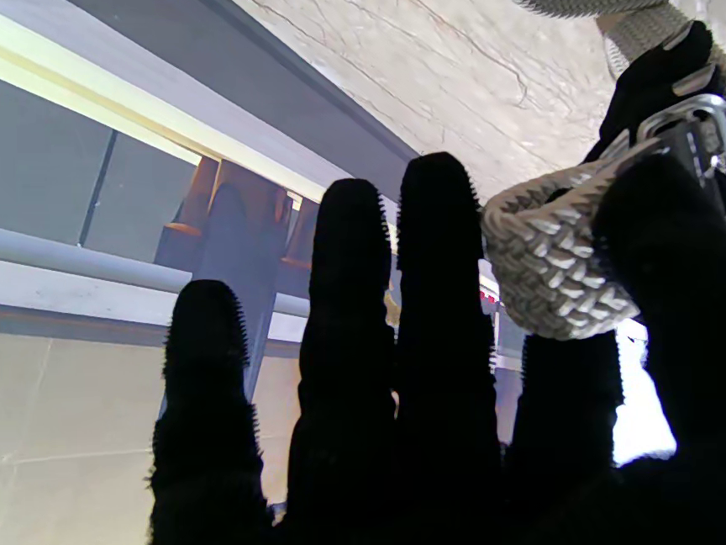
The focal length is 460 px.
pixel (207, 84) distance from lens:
40.0 cm.
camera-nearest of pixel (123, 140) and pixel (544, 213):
Pixel (544, 213).
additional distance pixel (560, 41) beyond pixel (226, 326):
19.2 cm.
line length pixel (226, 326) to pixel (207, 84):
34.1 cm.
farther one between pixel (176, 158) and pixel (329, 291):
Pixel (176, 158).
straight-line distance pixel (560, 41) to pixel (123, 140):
32.5 cm.
